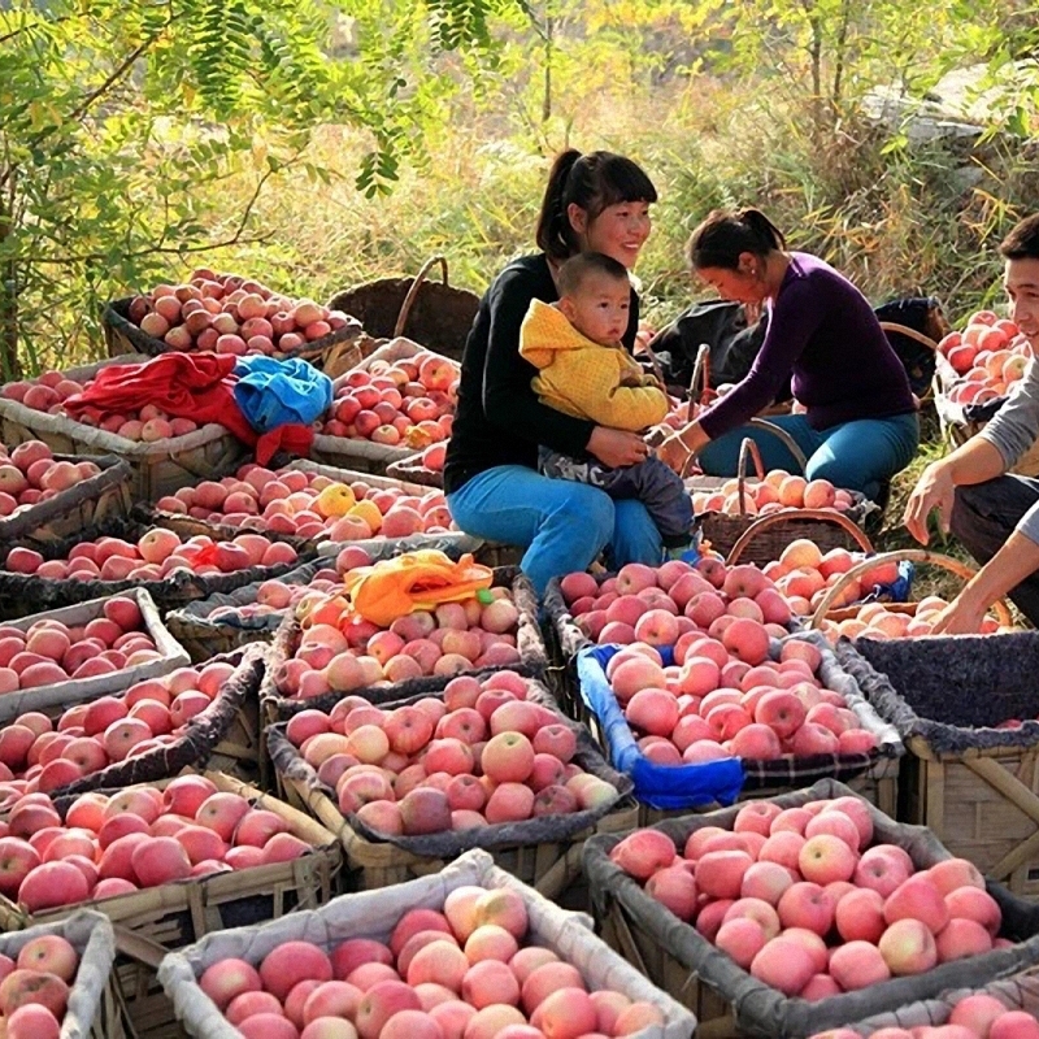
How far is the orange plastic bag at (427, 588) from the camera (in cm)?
410.2
